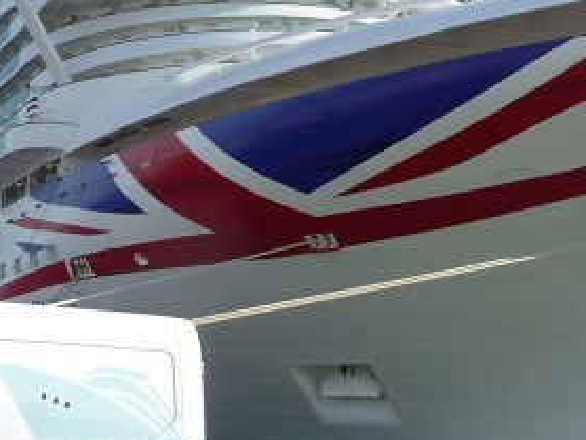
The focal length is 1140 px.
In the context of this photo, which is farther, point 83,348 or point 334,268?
point 334,268

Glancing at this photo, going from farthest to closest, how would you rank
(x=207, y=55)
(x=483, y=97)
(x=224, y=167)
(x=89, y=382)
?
(x=207, y=55)
(x=224, y=167)
(x=483, y=97)
(x=89, y=382)

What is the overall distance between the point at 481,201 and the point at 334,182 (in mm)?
1614

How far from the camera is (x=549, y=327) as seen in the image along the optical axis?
11911 mm

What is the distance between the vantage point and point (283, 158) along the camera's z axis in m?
12.6

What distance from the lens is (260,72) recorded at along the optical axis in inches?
528

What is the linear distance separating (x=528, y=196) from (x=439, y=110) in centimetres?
121

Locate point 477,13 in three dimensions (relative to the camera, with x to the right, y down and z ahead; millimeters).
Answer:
(1814, -2042, 11379)

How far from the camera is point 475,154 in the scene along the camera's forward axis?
11399 mm

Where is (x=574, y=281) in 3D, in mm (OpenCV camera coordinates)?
(2793, 603, 11642)

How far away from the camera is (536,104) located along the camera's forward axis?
1093 cm

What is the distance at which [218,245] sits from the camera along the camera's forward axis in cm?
1373

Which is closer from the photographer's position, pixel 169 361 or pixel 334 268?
pixel 169 361

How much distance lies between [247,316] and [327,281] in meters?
1.17

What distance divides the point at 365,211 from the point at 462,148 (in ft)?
4.56

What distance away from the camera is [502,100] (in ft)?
36.2

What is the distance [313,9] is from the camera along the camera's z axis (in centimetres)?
1979

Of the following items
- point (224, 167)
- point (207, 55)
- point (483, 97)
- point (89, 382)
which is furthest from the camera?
point (207, 55)

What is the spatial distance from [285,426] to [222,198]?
3.03 meters

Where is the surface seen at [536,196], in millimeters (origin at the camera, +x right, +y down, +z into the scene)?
(2378, -233, 11406)

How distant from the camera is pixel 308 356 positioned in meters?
13.5

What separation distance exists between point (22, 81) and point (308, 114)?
1424 centimetres

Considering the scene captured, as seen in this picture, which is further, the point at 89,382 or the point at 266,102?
the point at 266,102
